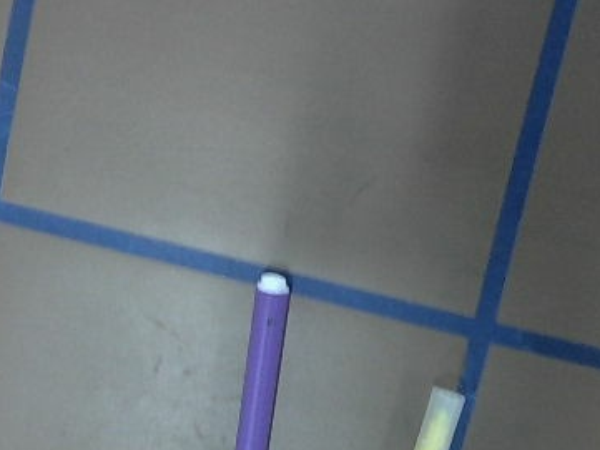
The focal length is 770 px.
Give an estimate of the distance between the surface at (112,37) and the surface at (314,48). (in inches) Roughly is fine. ~4 inches
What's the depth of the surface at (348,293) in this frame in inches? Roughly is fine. ~14 inches
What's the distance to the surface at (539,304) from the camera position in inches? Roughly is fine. ~14 inches
